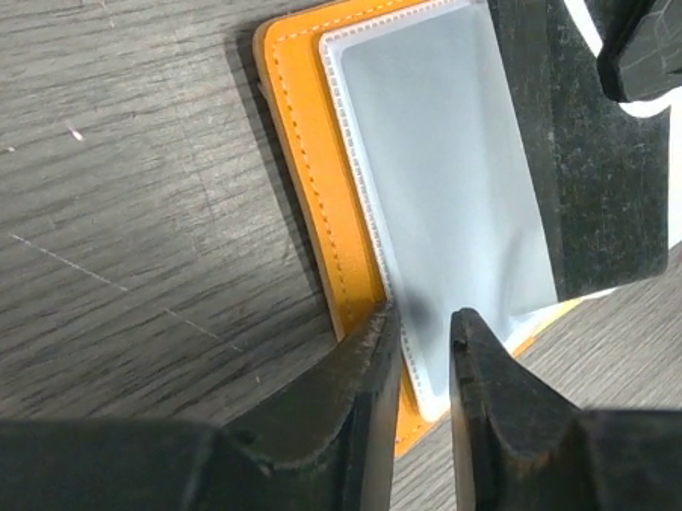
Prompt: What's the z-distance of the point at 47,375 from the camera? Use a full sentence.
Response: The point at 47,375 appears at a camera distance of 11.6 centimeters.

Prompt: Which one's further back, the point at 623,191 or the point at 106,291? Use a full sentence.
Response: Of the two, the point at 623,191 and the point at 106,291, the farther is the point at 623,191.

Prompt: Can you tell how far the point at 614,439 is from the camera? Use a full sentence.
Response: The z-distance from the camera to the point at 614,439 is 3.2 centimeters.

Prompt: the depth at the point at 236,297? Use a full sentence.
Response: From the viewpoint of this photo, the point at 236,297 is 13.3 centimeters away.

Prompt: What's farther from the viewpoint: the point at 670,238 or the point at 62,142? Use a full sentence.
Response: Of the point at 670,238 and the point at 62,142, the one farther from the camera is the point at 670,238.

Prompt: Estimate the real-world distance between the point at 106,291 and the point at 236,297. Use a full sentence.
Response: The straight-line distance between the point at 106,291 and the point at 236,297 is 2.4 centimeters.

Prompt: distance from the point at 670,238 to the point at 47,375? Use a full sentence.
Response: The point at 670,238 and the point at 47,375 sit about 17.5 centimeters from each other.

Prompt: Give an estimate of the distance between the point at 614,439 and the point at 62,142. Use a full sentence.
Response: distance from the point at 614,439 to the point at 62,142 is roughly 10.2 centimeters

